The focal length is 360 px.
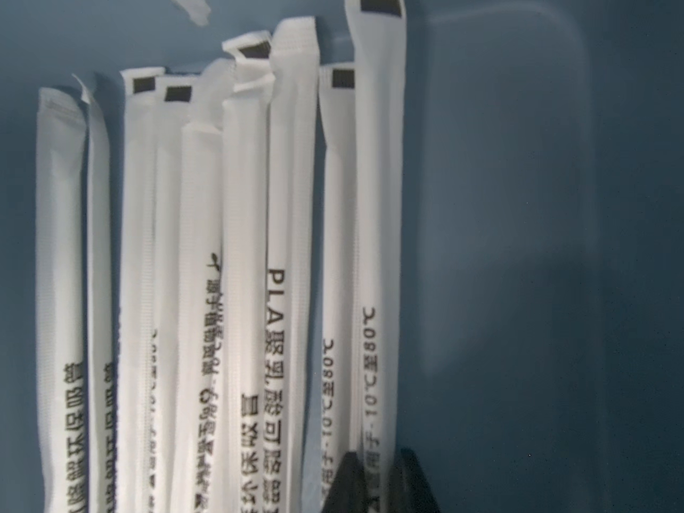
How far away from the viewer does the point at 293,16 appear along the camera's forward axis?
0.322 feet

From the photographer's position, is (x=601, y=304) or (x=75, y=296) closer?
(x=601, y=304)

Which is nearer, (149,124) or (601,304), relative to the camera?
(601,304)

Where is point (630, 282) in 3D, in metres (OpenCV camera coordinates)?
(0.065, 0.005, 0.076)

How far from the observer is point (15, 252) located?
0.400 feet

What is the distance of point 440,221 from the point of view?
9.6 centimetres

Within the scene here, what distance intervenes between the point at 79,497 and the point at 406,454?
106 millimetres

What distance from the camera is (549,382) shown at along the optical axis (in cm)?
8.8

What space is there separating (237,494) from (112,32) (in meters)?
0.12

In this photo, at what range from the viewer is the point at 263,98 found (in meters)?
0.10

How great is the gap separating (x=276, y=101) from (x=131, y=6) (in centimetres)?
4.2

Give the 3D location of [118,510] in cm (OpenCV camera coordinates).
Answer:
(-7.0, 7.5, 11.8)

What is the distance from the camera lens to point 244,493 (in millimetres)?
100

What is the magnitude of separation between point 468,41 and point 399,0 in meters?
0.02

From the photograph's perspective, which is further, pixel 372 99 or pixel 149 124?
pixel 149 124

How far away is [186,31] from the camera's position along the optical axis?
10.4 centimetres

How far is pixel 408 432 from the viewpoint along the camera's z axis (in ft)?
0.32

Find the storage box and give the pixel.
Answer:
(627,261)
